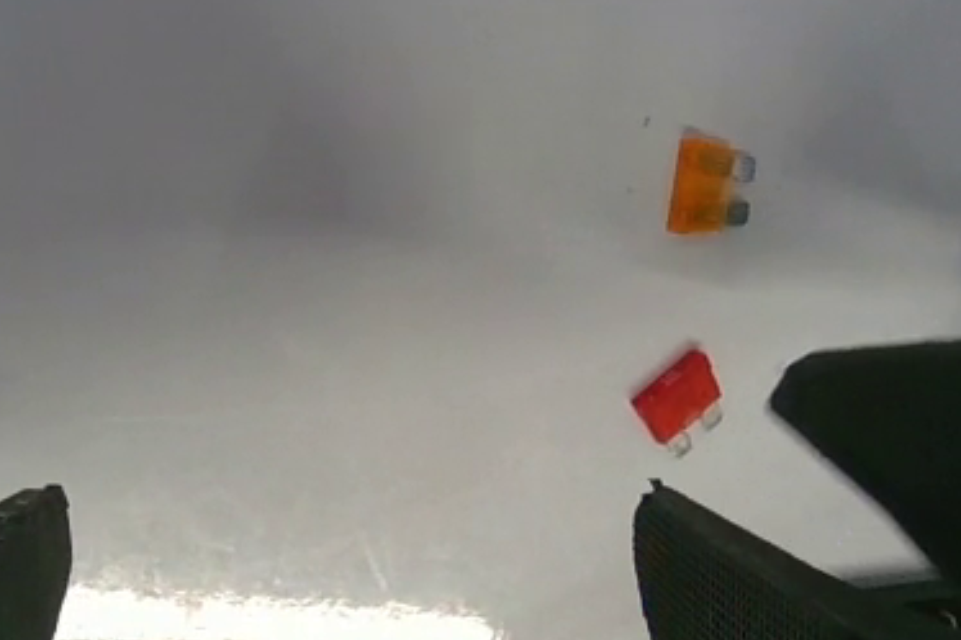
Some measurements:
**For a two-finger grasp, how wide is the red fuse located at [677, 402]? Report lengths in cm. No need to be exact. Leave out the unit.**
2

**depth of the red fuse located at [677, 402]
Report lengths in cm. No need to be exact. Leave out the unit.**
22

